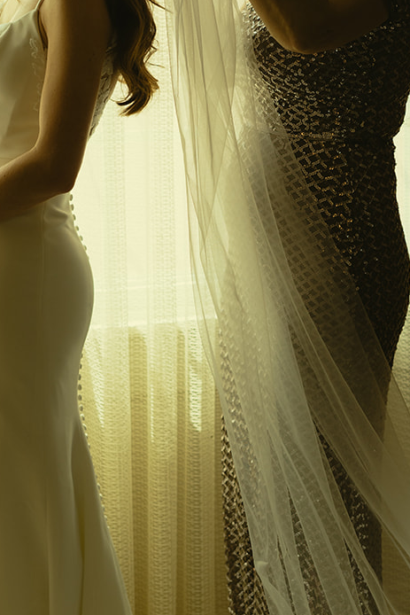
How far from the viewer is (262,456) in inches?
69.6

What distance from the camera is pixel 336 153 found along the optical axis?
6.12 feet

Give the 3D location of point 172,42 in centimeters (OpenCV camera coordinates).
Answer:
(-5, -38, 176)

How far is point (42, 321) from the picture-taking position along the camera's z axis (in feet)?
6.28

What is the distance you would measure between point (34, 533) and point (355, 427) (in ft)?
1.77

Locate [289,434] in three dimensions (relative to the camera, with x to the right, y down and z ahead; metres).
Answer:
(0.12, 0.18, 1.76)

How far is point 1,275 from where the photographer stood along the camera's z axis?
190 centimetres

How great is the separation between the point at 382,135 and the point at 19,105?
0.56m

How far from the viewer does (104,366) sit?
244 cm

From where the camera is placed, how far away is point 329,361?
5.88 ft

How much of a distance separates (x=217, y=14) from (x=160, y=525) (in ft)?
3.74

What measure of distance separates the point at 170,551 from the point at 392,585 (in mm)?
752

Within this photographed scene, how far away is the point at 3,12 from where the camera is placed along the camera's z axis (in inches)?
78.0

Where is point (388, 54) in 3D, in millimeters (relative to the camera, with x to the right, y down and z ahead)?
(275, -379, 1824)

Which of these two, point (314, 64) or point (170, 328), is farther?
point (170, 328)

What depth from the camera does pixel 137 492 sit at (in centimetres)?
253

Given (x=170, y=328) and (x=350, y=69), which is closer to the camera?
(x=350, y=69)

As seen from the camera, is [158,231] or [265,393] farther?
[158,231]

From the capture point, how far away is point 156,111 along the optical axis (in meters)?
2.39

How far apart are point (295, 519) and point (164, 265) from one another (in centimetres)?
79

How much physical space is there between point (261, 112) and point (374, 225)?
9.9 inches
